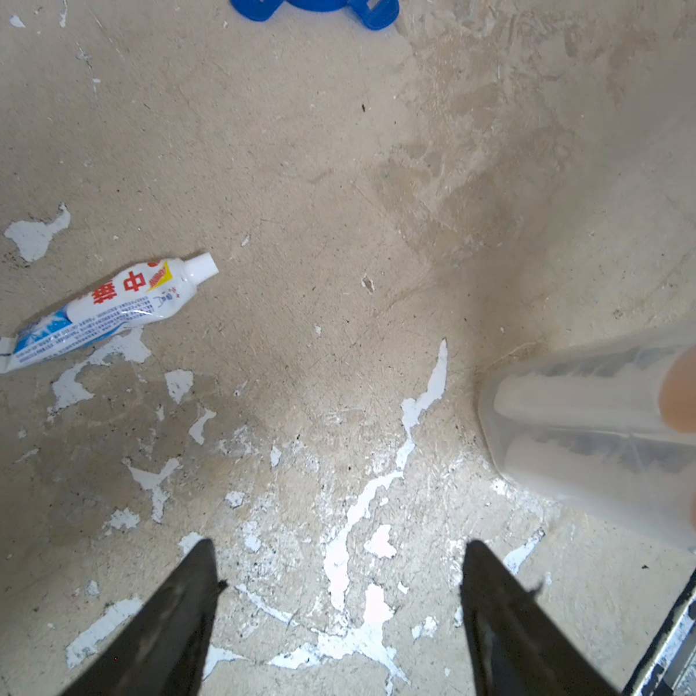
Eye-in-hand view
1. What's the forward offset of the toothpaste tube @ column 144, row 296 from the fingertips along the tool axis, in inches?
4.5 in
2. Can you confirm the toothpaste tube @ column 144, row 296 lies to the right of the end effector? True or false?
false
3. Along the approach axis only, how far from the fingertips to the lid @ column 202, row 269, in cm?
12.8 cm
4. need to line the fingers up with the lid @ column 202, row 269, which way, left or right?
left
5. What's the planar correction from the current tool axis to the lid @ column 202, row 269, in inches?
2.7 in left; 1.2 in up
